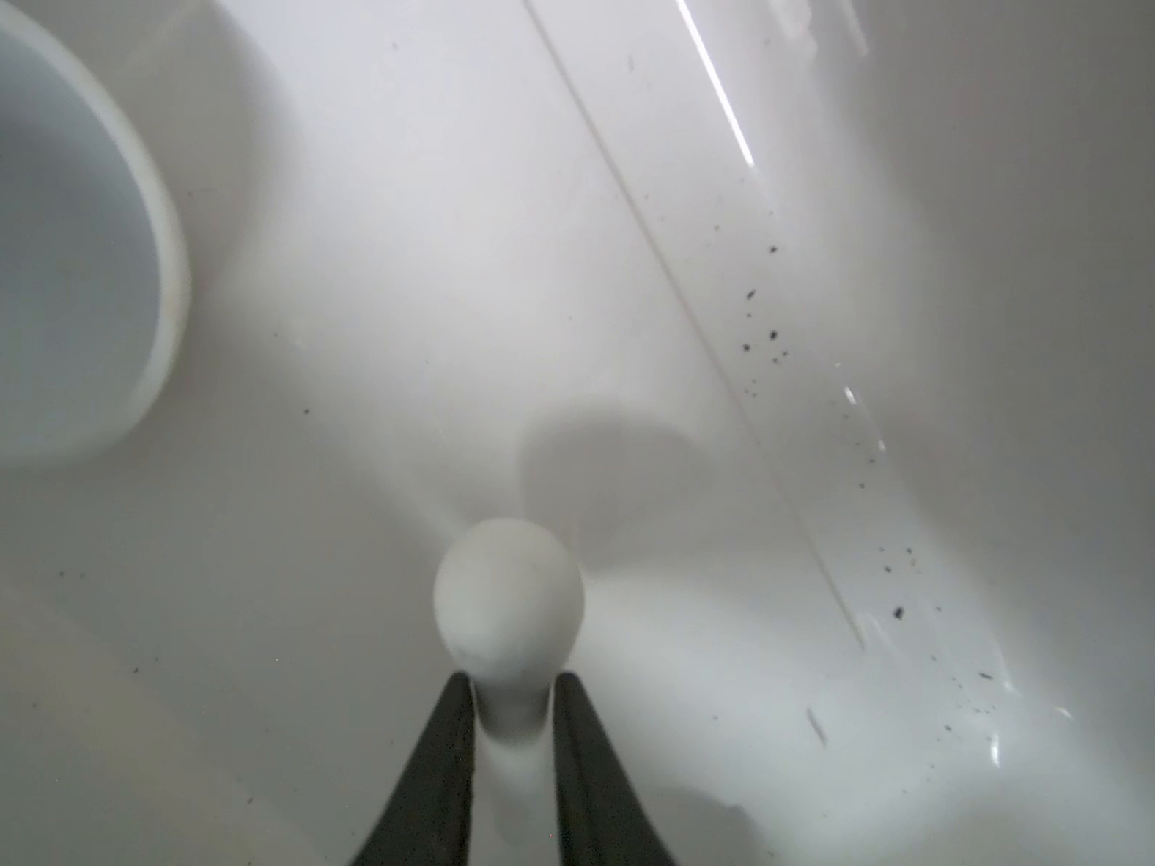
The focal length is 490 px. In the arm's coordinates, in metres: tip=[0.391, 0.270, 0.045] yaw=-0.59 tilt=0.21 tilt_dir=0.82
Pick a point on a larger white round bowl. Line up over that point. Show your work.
Larger white round bowl: at (11, 267)
Where the gripper would land: (510, 702)
Error right in the picture: about -0.098 m
Error up in the picture: about 0.076 m
Picture right, in the arm's axes = (cos(yaw), sin(yaw)) = (cos(-0.59), sin(-0.59)) = (0.831, -0.556)
Picture up, in the arm's axes = (-sin(yaw), cos(yaw)) = (0.556, 0.831)
Move = error right * picture right + error up * picture up = -0.098 * (0.831, -0.556) + 0.076 * (0.556, 0.831) = (-0.039, 0.118) m
New position = tip + move = (0.391, 0.270) + (-0.039, 0.118) = (0.352, 0.388) m
Length of the move = sqrt((-0.039)^2 + 0.118^2) = 0.124 m
Lined up before moving (within 0.02 m)? 0.124 >= 0.02, so no
